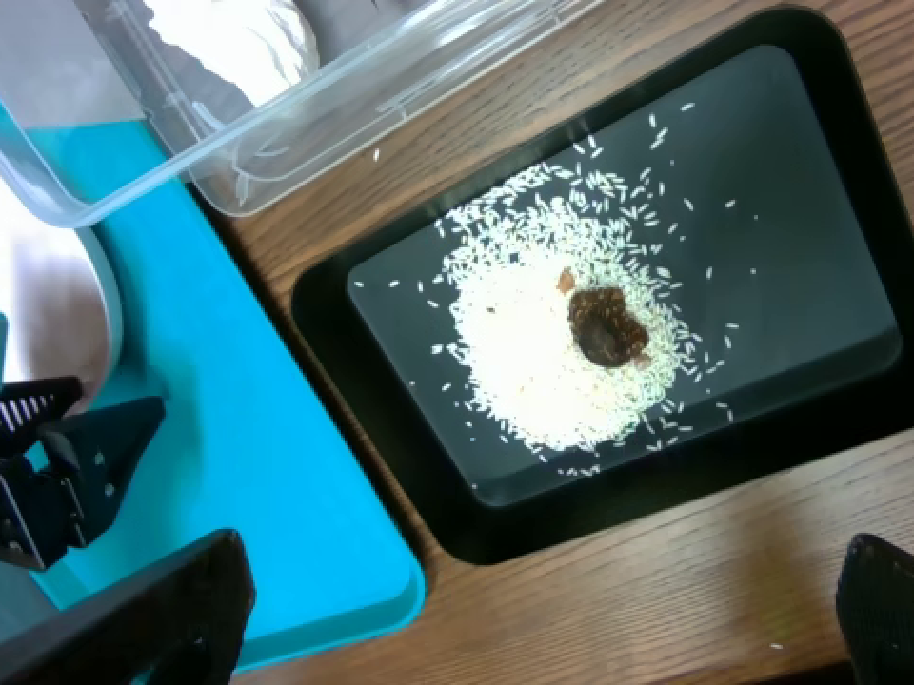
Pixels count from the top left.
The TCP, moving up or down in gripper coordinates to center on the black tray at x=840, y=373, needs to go 0.07 metres down.
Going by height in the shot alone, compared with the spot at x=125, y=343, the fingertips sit lower.
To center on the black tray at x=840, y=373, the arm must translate right.
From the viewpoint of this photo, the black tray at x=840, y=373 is 0.31 metres away.
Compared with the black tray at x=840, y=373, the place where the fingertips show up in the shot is lower.
